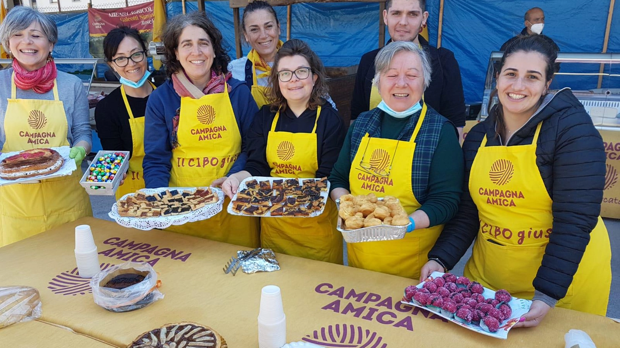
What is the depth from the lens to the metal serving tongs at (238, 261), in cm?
201.4
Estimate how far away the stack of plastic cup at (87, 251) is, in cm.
191.1
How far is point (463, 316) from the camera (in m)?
1.454
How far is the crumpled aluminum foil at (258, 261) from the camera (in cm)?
200.6
